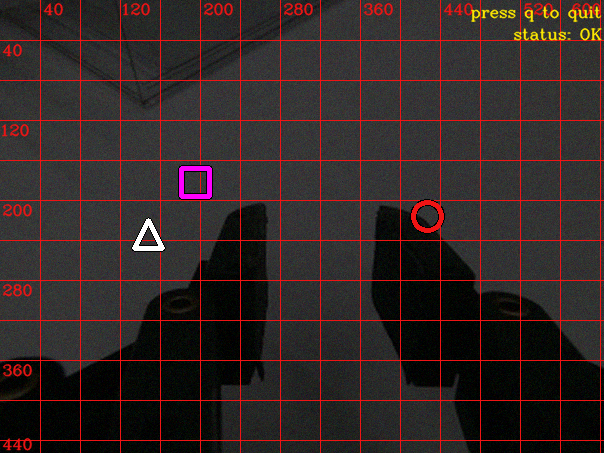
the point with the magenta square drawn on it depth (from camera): 0.183m.
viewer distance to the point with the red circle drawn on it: 0.181m.
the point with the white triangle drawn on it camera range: 0.164m.
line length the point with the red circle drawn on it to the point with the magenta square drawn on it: 0.104m.
